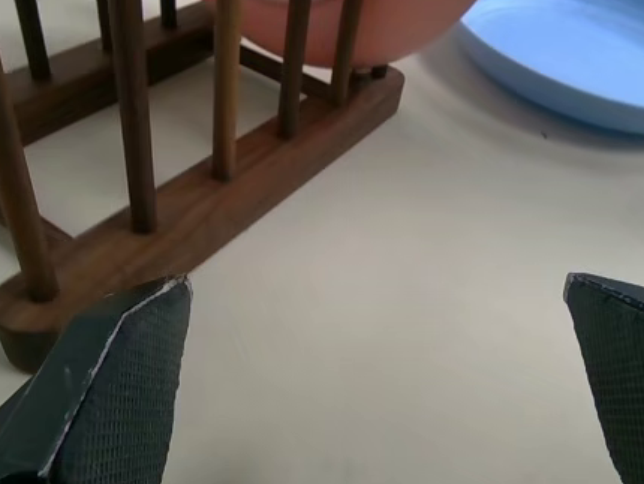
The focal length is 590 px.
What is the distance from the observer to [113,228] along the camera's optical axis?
0.631ft

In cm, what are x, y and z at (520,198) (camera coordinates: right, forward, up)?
(8.9, 26.5, 2.0)

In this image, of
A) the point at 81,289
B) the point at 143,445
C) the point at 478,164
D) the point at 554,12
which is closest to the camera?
the point at 143,445

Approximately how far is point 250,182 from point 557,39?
0.278 metres

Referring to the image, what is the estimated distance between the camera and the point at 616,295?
0.288 feet

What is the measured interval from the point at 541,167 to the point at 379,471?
0.186 m

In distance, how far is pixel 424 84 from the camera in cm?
32.9

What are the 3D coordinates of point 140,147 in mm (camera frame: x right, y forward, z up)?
(-54, 175, 28)

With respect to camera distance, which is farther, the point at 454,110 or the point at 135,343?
the point at 454,110

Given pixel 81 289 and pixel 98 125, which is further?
pixel 98 125

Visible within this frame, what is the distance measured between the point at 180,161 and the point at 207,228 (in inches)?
2.10

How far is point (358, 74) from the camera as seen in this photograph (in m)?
0.287

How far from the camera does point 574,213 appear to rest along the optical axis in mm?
262

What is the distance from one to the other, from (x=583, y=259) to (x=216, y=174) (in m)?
0.150

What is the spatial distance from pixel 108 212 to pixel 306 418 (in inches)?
4.31

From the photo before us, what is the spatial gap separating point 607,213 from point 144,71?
208 millimetres

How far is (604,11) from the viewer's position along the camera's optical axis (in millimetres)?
432

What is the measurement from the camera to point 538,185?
0.274 meters

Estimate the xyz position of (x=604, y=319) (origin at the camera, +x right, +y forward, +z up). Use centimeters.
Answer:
(4.4, 9.1, -1.2)

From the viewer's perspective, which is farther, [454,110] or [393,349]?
[454,110]

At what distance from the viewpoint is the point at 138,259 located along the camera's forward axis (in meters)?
0.186

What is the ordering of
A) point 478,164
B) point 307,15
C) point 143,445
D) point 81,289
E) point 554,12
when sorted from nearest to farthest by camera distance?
1. point 143,445
2. point 81,289
3. point 307,15
4. point 478,164
5. point 554,12

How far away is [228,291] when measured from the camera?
0.200 m
